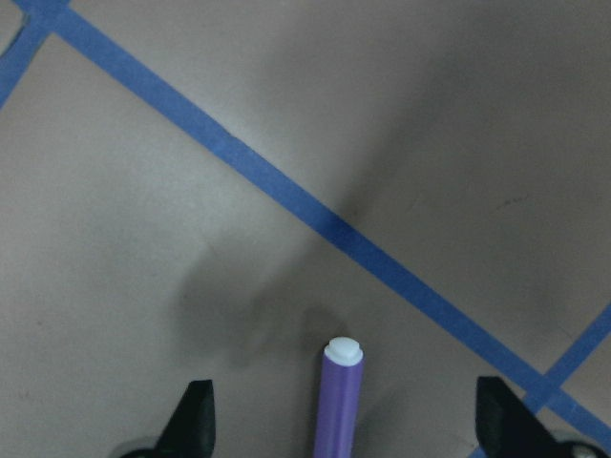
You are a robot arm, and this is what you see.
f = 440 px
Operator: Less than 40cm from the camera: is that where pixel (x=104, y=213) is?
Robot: yes
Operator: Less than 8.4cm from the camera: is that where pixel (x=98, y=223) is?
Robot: no
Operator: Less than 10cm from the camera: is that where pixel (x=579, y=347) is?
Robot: no
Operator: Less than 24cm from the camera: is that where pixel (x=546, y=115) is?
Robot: yes
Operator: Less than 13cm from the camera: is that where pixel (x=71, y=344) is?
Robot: no
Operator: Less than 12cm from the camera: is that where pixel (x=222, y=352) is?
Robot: no
